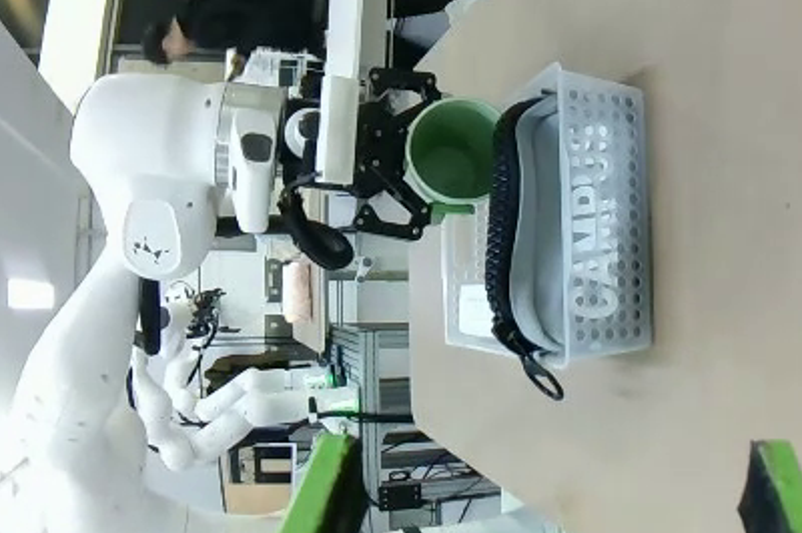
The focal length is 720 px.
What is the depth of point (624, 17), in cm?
55.4
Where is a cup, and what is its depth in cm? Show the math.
Position in the image: (450, 139)
Edges: (442, 218), (455, 98)
Span in pixels = sqrt((455 - 442)**2 + (218 - 98)**2) = 121 px
Real span ~ 10.2 cm
Depth = focal length * real span / span in pixels = 720 * 10.2 / 121 = 60.7 cm
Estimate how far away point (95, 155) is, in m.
0.505
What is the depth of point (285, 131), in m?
0.524
